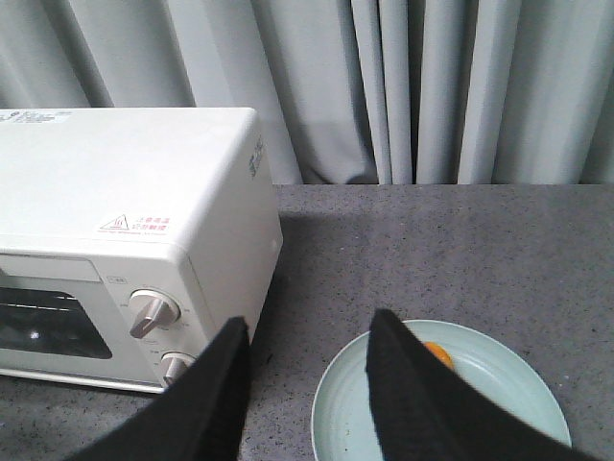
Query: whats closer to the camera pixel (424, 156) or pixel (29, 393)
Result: pixel (29, 393)
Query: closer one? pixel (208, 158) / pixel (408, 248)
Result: pixel (208, 158)
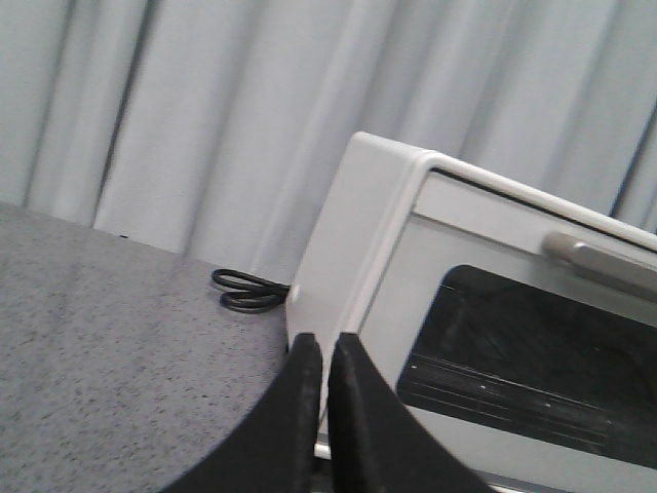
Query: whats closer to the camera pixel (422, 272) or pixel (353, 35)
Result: pixel (422, 272)
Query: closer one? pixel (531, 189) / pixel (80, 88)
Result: pixel (531, 189)
